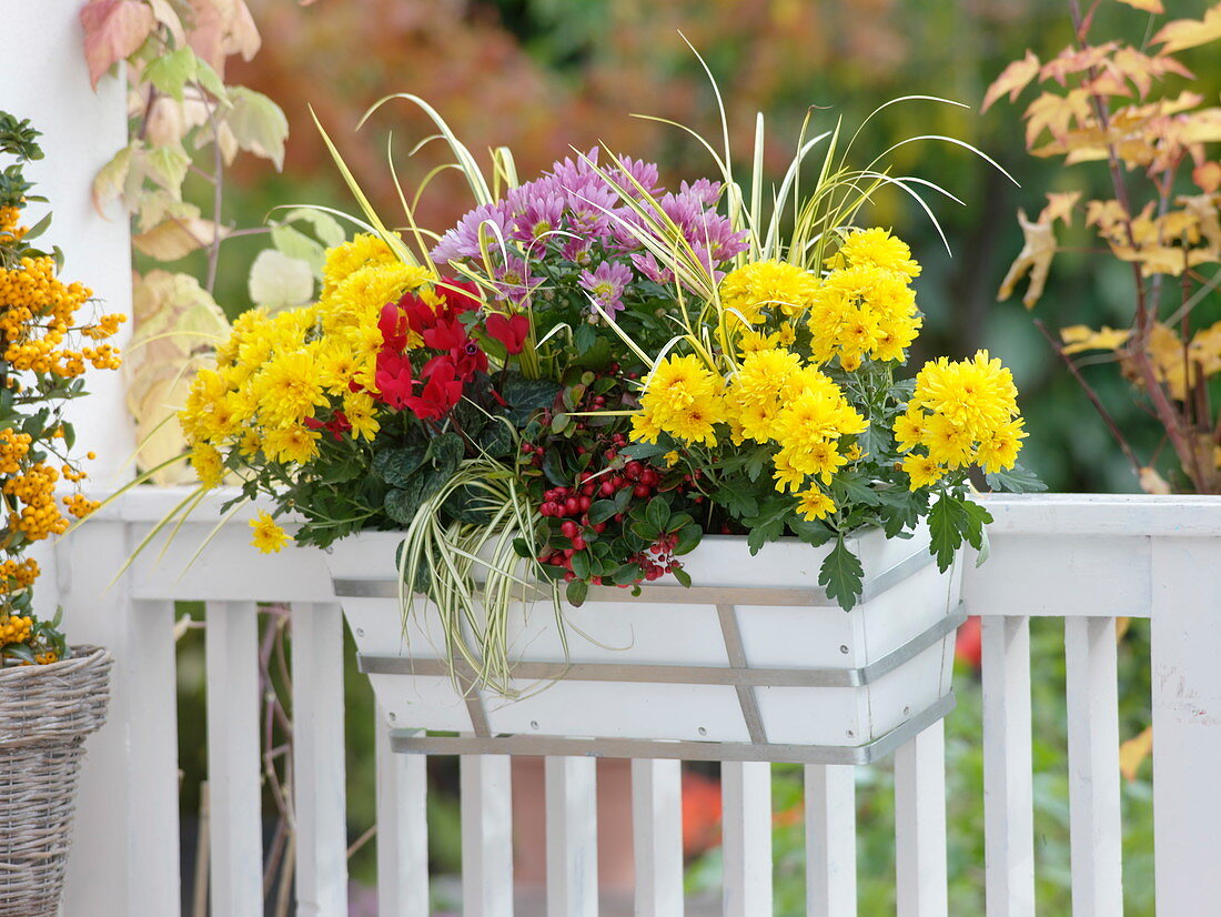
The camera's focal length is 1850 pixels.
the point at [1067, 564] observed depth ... 1.66 m
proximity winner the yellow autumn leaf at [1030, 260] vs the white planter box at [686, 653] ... the white planter box
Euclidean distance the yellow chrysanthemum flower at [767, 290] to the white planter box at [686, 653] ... 0.31 m
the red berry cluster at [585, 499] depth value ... 1.45 m
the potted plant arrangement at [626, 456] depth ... 1.43 m
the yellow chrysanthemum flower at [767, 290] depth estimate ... 1.42 m
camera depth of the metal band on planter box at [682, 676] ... 1.51 m
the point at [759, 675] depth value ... 1.49 m
